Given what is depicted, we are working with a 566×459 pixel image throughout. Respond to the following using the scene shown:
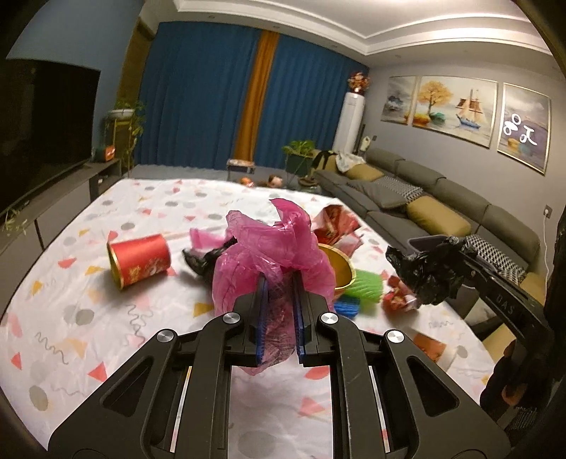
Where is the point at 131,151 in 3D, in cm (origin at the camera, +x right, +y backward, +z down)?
(-157.9, -179.1, -78.1)

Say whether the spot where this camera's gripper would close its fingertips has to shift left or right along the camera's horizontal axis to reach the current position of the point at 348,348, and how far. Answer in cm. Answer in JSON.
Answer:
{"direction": "right", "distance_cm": 2.2}

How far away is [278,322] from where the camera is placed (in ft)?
0.372

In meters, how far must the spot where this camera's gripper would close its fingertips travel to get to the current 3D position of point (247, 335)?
0.062

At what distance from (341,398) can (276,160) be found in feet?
11.530

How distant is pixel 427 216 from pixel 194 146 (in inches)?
123.32

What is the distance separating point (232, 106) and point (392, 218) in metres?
2.649

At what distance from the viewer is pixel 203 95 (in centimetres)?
259.6

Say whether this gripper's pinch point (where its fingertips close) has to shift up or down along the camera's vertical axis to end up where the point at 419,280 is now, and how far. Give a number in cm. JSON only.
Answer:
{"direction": "down", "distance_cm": 2.2}

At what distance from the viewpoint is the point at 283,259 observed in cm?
11.2

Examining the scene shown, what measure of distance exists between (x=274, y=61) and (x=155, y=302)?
3.526 m

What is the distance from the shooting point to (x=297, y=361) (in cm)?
20.3

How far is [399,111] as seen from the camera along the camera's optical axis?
2.413 meters

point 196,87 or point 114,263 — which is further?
point 196,87

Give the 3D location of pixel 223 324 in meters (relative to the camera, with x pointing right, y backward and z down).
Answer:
(-0.021, -0.071, 0.036)

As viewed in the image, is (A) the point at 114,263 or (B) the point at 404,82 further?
(B) the point at 404,82

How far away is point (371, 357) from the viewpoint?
0.197 ft

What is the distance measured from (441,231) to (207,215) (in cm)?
175.2

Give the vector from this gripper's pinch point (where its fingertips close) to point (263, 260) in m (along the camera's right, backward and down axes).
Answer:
(-0.009, 0.016, -0.016)

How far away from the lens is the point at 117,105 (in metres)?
1.530

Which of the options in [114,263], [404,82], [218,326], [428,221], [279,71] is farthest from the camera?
[279,71]

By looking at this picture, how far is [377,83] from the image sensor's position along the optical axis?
2760mm

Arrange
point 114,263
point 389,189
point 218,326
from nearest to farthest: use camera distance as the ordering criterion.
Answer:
point 218,326 → point 114,263 → point 389,189

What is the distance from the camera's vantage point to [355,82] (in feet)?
9.198

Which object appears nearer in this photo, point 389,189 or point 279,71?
point 389,189

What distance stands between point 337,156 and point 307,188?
1.987m

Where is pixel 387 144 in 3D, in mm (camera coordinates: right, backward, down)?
(1568, -2731, -1189)
